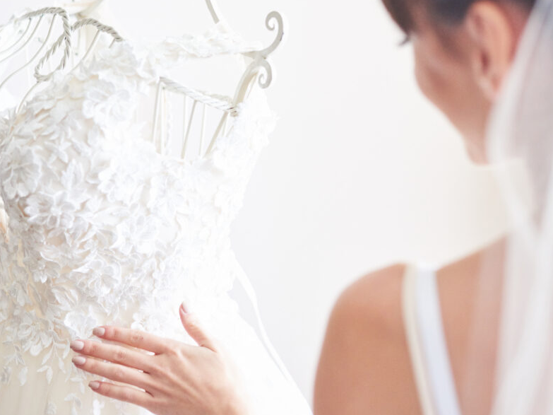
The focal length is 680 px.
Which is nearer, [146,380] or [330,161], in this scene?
[146,380]

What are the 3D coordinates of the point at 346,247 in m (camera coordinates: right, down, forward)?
(0.24, 0.13, 2.27)

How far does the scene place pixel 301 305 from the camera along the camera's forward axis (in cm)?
237

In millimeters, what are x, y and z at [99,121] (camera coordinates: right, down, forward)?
(-244, -118, 946)

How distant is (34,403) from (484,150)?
78 centimetres

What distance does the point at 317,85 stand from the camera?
230 centimetres

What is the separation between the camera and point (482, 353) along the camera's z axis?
0.49 meters

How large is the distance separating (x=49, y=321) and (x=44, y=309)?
20mm

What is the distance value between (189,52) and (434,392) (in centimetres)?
68

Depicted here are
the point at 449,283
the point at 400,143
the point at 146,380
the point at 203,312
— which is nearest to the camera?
the point at 449,283

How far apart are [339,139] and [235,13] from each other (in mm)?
556

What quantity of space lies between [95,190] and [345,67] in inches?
57.2

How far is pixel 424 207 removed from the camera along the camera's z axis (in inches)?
83.3

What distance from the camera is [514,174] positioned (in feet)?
1.72

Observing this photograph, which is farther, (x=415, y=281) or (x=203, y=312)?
(x=203, y=312)

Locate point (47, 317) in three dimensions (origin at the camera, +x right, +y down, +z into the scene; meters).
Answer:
(-0.34, 0.16, 1.02)

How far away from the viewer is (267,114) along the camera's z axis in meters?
1.11

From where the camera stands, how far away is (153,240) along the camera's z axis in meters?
1.00

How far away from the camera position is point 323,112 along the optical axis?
2289 mm

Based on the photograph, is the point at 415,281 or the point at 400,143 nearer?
the point at 415,281

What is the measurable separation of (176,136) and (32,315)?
1279 millimetres

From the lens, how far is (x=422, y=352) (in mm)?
489

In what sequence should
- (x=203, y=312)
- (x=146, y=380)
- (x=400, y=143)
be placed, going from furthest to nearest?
(x=400, y=143)
(x=203, y=312)
(x=146, y=380)
